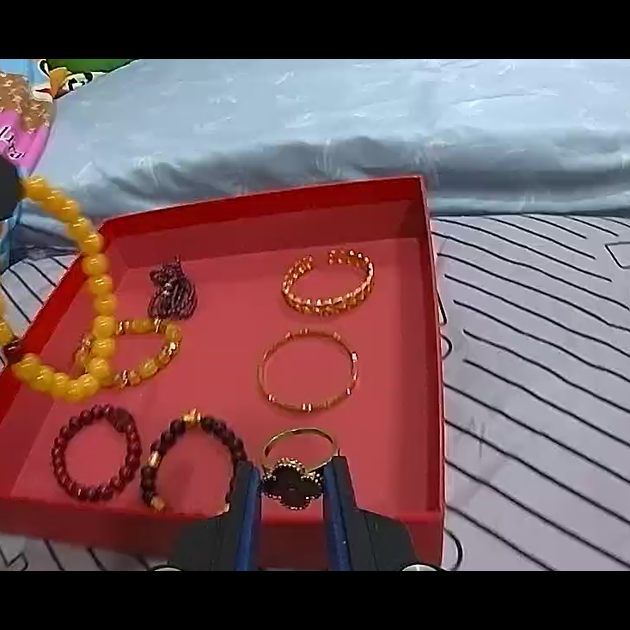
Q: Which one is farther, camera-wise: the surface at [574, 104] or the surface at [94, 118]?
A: The surface at [94, 118].
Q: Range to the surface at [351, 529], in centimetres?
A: 8.7cm.
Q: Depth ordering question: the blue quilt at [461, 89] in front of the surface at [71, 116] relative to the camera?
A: Yes.
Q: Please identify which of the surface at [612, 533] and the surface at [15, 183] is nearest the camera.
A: The surface at [15, 183].
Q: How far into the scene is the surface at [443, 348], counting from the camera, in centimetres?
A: 28.7cm.
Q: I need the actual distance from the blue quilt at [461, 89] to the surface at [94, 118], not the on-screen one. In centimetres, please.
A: 48.9cm.
